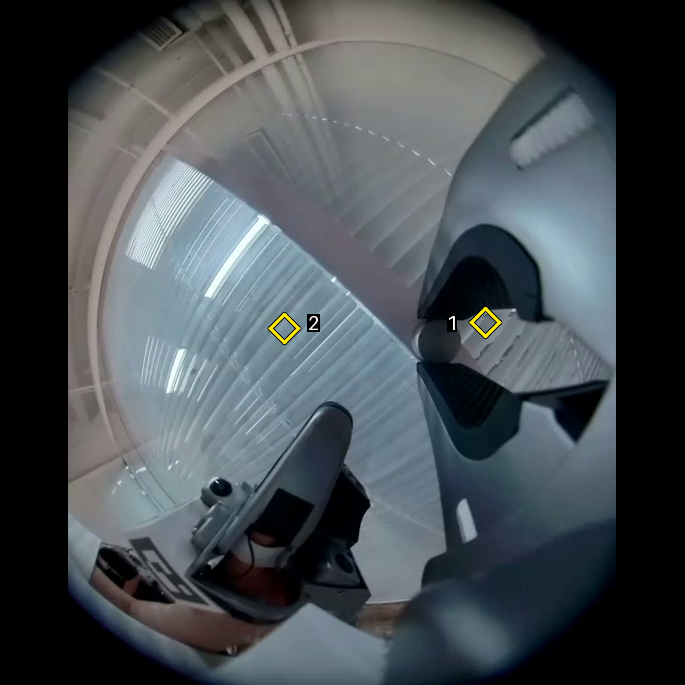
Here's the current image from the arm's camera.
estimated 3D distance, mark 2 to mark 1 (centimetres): 20.1
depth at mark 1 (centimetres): 12.0
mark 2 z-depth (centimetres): 16.5
